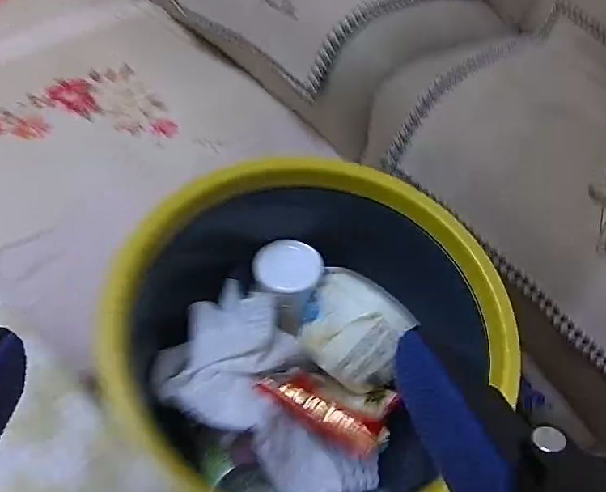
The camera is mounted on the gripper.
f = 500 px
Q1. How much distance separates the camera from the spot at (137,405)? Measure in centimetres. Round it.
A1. 20 centimetres

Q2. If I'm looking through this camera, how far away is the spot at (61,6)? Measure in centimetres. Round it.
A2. 119 centimetres

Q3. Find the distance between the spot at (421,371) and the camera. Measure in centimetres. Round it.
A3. 10 centimetres

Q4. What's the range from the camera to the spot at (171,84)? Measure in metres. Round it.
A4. 1.04 metres

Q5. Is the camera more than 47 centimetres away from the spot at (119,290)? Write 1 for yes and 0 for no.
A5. 0

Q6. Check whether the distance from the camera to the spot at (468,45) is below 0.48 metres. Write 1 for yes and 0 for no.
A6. 0

